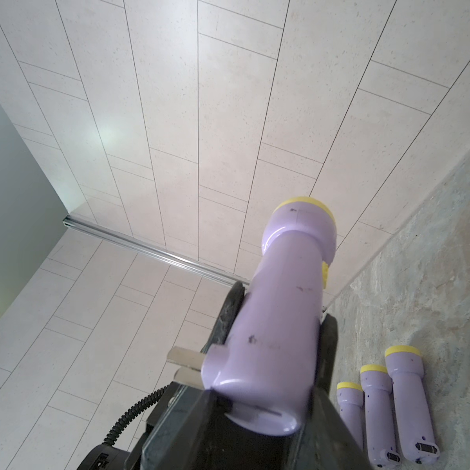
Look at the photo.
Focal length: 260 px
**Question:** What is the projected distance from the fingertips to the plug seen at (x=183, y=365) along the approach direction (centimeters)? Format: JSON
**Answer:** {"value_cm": 1.2}

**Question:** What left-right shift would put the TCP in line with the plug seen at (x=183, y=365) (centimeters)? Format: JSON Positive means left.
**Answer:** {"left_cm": 3.1}

